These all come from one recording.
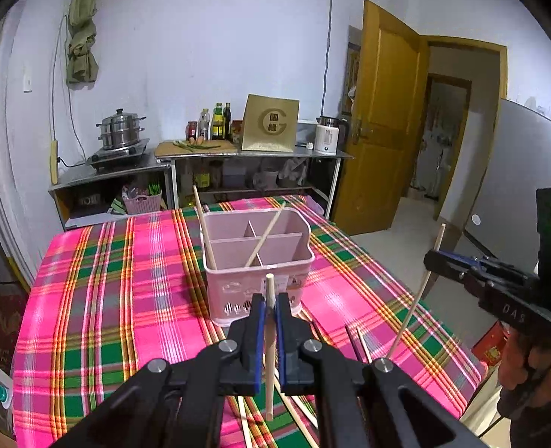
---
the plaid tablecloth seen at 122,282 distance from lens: 0.344 m
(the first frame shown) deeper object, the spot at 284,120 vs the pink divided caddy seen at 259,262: The spot at 284,120
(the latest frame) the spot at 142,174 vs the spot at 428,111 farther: The spot at 428,111
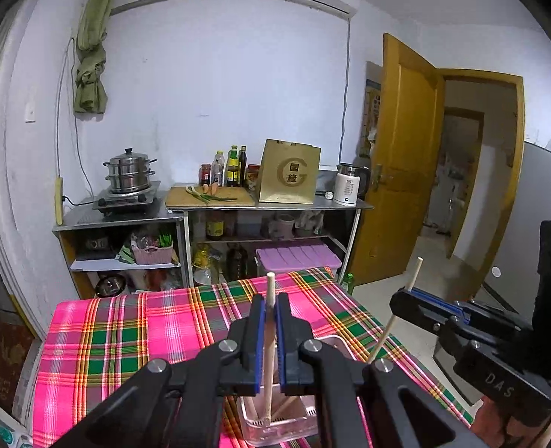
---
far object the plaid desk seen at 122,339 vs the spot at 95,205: The spot at 95,205
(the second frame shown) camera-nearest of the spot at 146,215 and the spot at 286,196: The spot at 146,215
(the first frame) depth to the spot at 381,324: 0.334 m
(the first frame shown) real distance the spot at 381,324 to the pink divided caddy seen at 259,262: 0.236 m
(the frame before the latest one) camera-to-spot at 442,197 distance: 2.504 m
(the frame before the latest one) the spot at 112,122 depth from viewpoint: 0.900 m
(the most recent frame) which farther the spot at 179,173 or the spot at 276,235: The spot at 276,235
